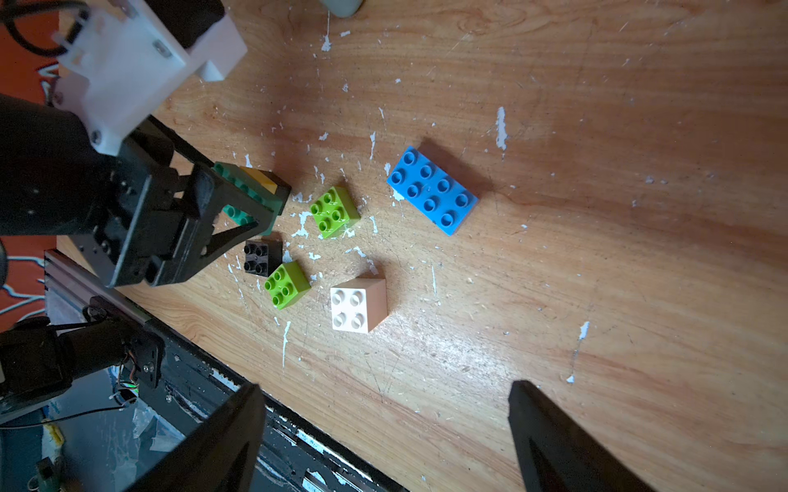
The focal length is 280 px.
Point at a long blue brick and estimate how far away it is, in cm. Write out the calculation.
Position in the image: (433, 190)
Edge pixels: (397, 164), (464, 218)
Size in pixels = √((464 - 397)² + (218 - 164)²) = 86 px
Actual size ≈ 6.3 cm
Depth = focal length · actual size / size in pixels = 280 · 6.3 / 86 = 20.5 cm
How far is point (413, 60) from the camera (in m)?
0.221
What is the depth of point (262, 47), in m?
0.284
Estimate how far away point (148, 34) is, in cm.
13.6
